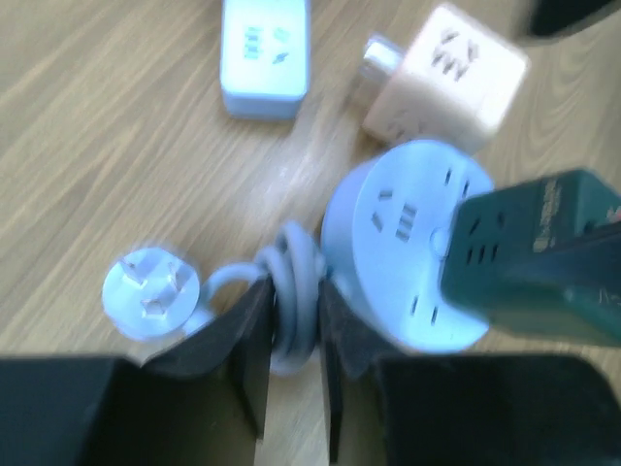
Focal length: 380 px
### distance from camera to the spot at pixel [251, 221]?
The camera is 7.9 inches from the spot at pixel [251, 221].

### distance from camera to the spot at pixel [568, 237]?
The camera is 4.5 inches from the spot at pixel [568, 237].

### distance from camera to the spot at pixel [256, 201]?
The camera is 8.0 inches from the spot at pixel [256, 201].

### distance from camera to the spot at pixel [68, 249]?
The camera is 7.2 inches from the spot at pixel [68, 249].

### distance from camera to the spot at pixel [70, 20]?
The camera is 8.0 inches from the spot at pixel [70, 20].

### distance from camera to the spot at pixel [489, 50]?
The camera is 7.0 inches from the spot at pixel [489, 50].

